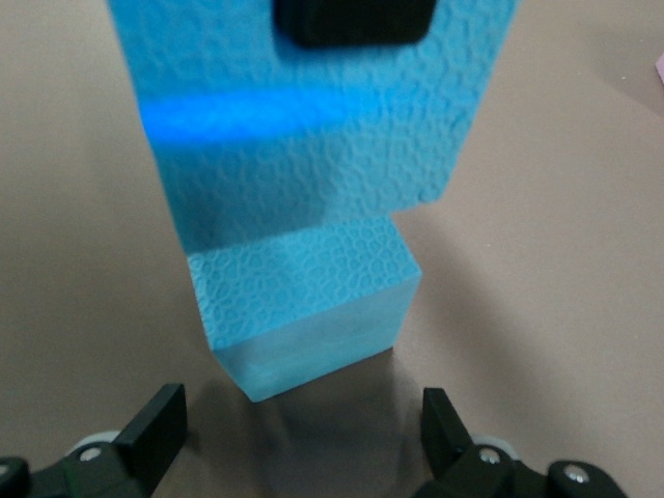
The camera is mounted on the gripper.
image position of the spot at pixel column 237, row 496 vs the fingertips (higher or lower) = lower
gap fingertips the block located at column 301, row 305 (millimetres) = 73
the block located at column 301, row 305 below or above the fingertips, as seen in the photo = above
